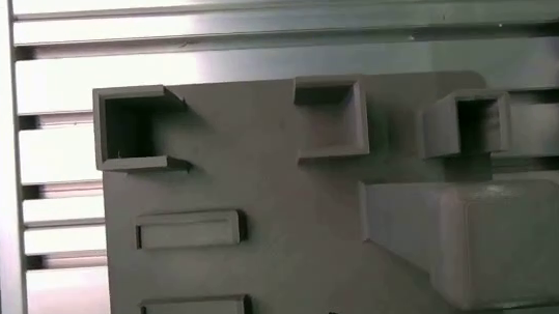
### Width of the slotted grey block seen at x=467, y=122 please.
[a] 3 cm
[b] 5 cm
b

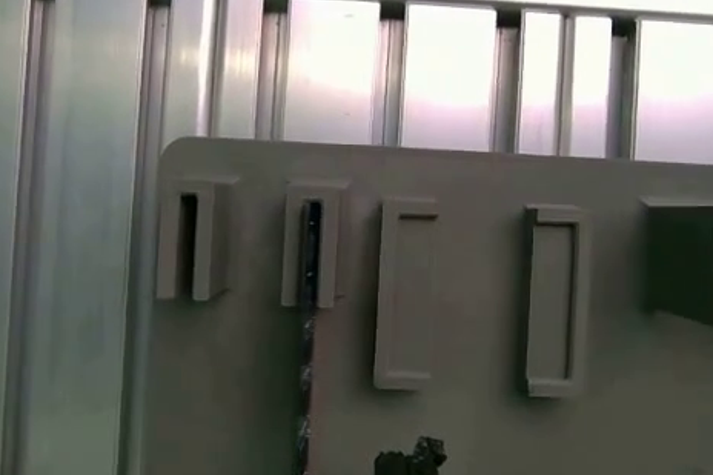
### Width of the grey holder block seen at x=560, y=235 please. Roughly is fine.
2 cm.

